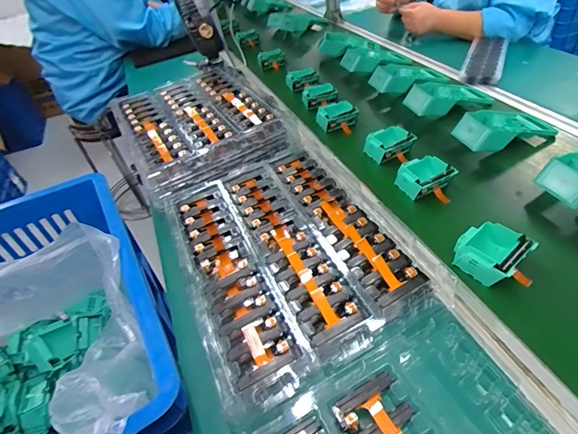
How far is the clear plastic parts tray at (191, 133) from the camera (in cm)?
72.0
